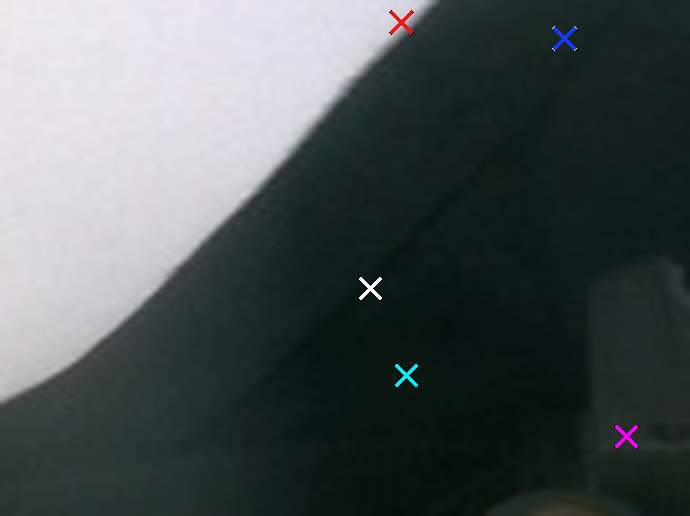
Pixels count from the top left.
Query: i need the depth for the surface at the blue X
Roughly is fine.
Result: about 5 in
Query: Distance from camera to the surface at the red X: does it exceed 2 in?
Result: yep
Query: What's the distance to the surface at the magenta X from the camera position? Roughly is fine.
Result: about 3 in
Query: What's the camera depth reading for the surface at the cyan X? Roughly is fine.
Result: about 4 in
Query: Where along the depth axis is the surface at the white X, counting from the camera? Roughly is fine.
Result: about 4 in
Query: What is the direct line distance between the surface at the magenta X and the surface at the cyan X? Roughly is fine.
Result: about 1 in
